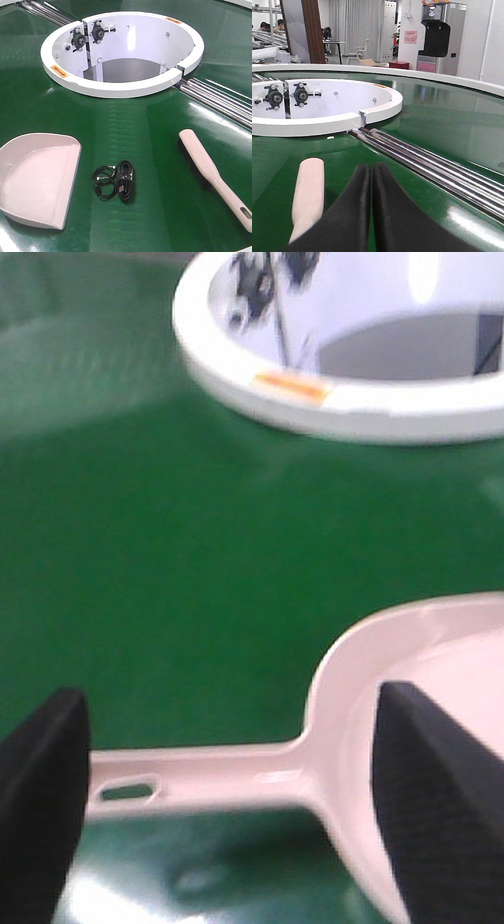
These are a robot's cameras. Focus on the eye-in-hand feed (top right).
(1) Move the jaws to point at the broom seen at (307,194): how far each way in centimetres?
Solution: Left 7.7 centimeters / down 13.8 centimeters.
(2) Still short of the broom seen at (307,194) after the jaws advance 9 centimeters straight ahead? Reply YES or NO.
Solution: YES.
